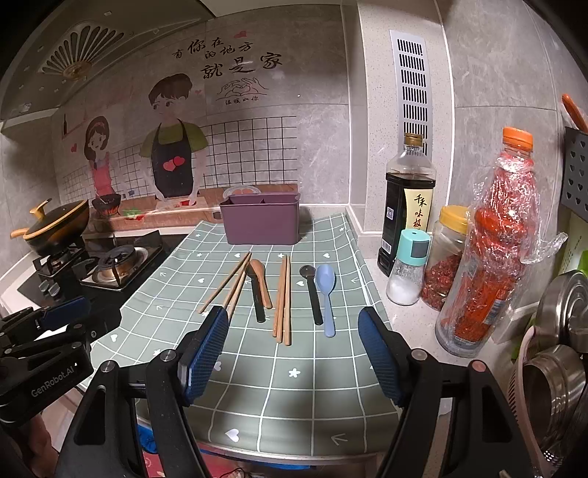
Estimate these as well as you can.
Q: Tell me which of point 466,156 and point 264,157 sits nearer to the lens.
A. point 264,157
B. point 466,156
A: B
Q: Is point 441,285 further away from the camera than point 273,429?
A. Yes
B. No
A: A
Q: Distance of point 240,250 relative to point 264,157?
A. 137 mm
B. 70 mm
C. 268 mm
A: C
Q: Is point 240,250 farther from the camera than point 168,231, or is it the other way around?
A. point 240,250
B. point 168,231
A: B
